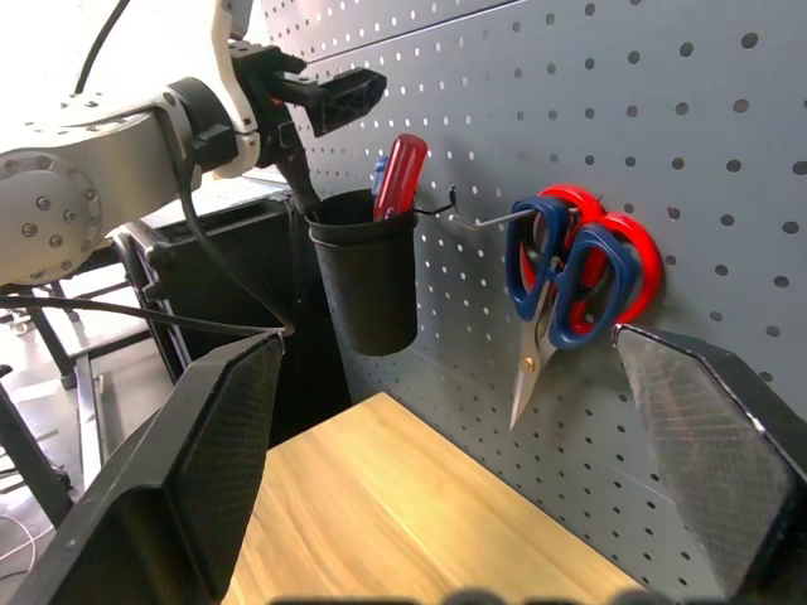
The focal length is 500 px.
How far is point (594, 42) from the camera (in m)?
0.238
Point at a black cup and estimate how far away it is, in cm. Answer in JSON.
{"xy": [366, 257], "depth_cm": 35.2}
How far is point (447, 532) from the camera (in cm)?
43.6
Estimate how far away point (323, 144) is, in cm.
52.4
